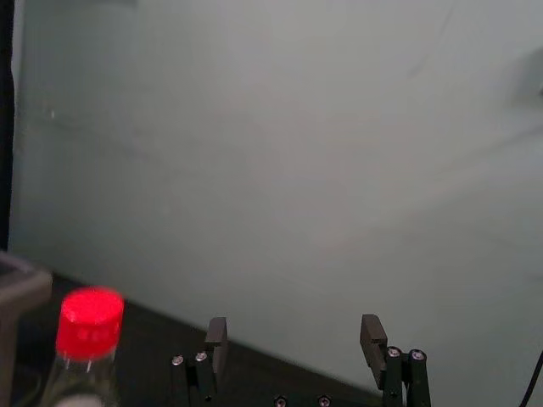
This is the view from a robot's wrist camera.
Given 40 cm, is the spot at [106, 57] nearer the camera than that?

No.

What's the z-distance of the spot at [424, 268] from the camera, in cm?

66.1 cm.

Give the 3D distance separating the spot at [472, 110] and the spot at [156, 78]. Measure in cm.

61.9 cm.

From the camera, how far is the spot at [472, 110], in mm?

596 mm.

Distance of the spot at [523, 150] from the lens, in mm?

591 mm.

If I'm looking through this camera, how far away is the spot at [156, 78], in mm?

700 mm.

